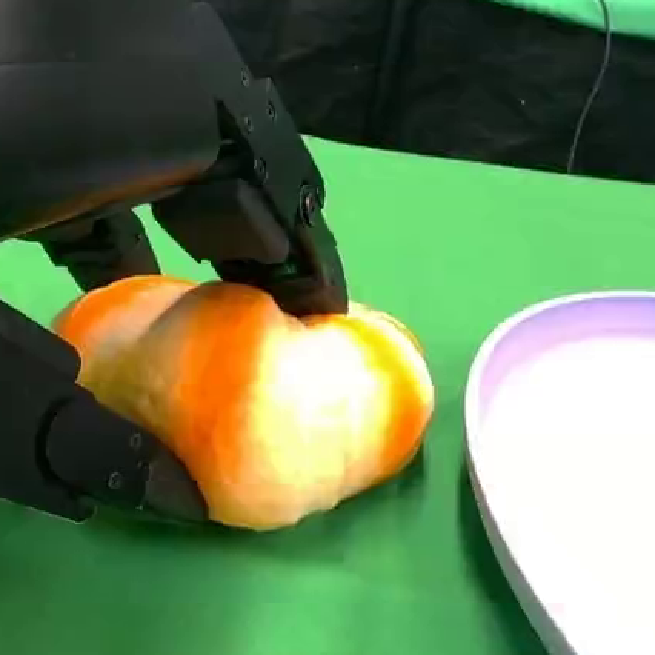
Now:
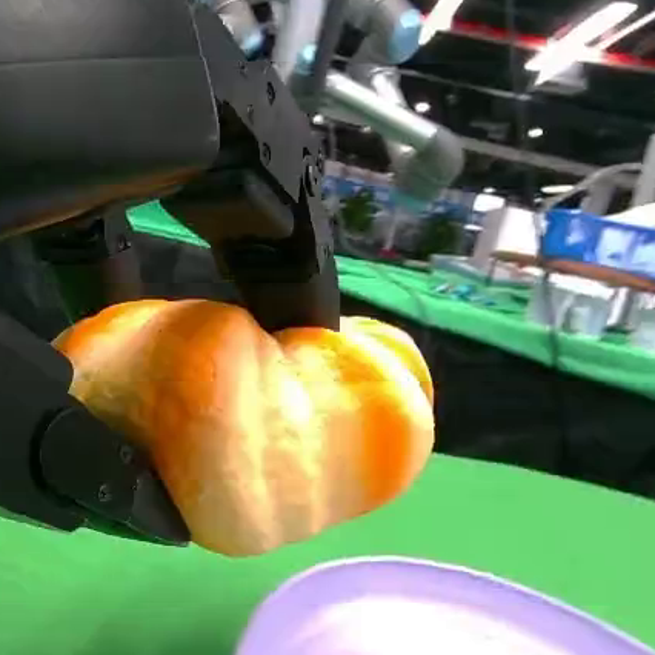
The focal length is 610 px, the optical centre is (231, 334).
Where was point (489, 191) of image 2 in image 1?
out of view
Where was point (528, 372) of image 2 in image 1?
out of view
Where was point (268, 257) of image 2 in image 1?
moved
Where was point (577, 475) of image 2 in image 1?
out of view
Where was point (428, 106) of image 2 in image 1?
out of view
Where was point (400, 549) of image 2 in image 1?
[608, 285]
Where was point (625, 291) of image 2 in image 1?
out of view
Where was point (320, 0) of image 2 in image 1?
out of view
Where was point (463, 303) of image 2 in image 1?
out of view
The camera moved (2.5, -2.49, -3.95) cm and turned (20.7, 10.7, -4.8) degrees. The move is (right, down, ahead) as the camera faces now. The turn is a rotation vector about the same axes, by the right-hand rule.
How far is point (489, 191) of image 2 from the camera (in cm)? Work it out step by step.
Same point in image 1: out of view, so can't triangulate
Depth ≈ 540.1 cm
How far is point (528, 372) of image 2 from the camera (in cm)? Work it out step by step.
Same point in image 1: out of view, so can't triangulate
Depth ≈ 82.3 cm
